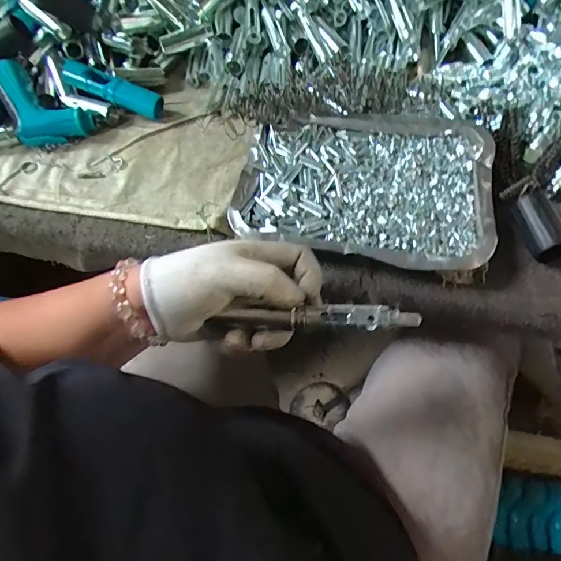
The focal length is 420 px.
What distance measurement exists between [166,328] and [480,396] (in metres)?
0.326

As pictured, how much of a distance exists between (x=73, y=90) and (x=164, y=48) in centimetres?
13.0

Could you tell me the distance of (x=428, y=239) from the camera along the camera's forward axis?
0.397 m

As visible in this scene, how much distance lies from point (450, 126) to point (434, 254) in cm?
15.8

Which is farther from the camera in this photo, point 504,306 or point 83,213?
point 83,213

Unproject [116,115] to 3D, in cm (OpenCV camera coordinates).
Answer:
(-19.9, -20.0, 50.6)

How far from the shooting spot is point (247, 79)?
53.8 centimetres

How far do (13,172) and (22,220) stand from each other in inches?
2.82

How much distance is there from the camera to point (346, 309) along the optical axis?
303 millimetres

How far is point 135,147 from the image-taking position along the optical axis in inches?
19.59

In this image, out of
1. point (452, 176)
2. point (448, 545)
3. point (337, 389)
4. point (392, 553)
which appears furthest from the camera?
point (337, 389)

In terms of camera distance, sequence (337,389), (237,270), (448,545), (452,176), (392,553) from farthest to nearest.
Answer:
(337,389) > (452,176) > (448,545) > (392,553) > (237,270)

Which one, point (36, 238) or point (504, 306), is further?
point (36, 238)

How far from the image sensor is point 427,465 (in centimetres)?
40.2

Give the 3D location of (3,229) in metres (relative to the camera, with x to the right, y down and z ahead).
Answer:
(-0.307, -0.057, 0.462)

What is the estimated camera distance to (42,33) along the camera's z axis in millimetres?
536

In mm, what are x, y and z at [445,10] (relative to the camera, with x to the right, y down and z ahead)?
(225, -368, 569)

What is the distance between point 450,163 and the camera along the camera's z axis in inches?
17.52

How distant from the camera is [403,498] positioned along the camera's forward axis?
15.41 inches

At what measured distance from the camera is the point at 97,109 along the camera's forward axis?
50.7cm

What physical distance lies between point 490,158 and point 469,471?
313 mm

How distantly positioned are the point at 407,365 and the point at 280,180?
247mm

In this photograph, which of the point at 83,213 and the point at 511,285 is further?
the point at 83,213
